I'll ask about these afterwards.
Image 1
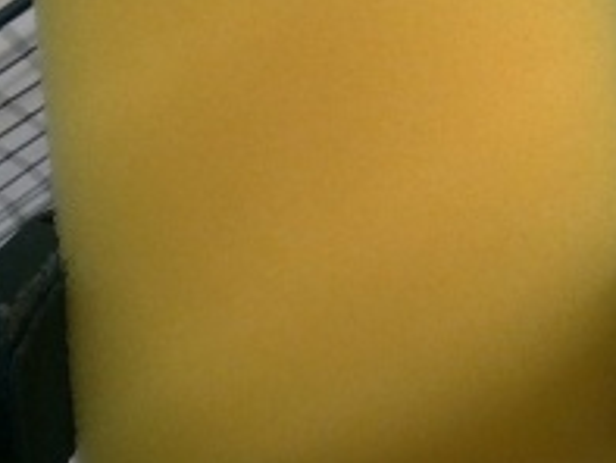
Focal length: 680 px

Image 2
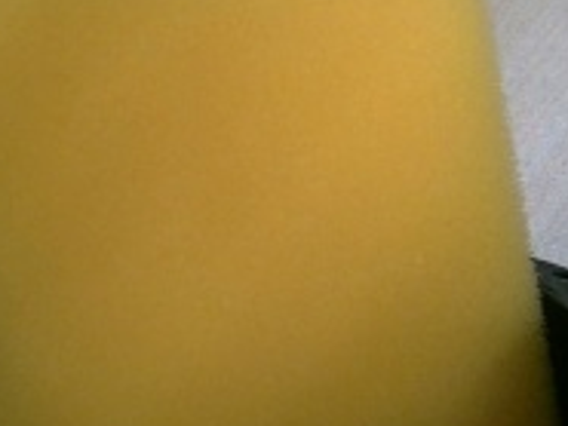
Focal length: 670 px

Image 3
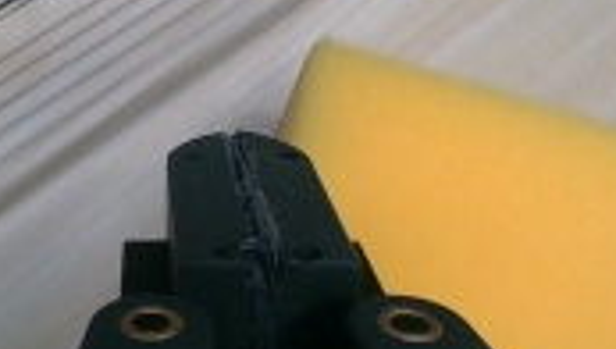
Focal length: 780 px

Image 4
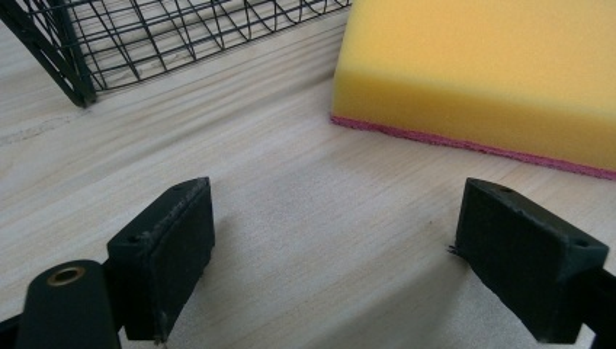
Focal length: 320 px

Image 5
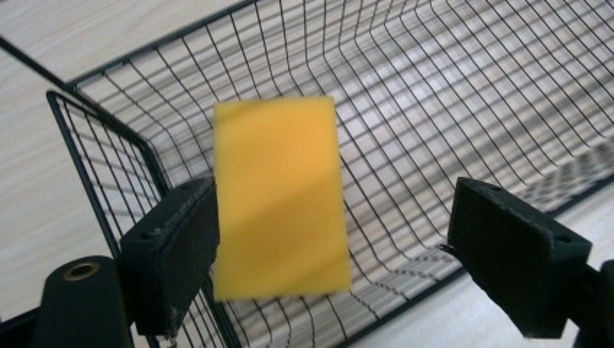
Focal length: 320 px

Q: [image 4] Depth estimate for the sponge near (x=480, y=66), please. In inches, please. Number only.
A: 4.3
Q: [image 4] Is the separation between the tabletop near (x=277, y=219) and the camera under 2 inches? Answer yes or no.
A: No
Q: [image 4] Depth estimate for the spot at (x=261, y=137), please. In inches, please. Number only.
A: 4.9
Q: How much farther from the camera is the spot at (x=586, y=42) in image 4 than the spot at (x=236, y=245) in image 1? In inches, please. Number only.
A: 1.5
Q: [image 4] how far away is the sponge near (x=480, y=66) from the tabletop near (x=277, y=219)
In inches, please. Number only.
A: 3.5
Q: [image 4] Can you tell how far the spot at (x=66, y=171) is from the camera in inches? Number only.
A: 4.6
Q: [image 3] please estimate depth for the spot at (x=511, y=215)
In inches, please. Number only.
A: 4.6
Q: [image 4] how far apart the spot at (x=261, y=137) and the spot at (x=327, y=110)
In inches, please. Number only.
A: 1.2
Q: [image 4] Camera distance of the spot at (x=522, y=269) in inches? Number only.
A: 2.7
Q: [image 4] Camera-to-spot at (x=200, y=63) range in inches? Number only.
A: 5.7
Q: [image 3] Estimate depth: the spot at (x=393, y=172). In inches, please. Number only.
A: 4.6
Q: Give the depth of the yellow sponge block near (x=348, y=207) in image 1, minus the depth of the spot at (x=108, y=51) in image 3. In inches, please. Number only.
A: -3.3
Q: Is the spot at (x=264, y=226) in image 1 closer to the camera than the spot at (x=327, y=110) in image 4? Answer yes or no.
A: Yes
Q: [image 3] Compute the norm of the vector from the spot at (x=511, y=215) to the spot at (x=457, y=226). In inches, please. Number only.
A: 0.3
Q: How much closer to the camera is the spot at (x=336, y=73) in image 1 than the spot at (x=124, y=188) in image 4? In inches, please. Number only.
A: 1.6
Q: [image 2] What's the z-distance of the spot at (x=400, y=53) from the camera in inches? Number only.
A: 3.0
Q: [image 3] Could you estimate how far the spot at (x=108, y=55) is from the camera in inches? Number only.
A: 6.3
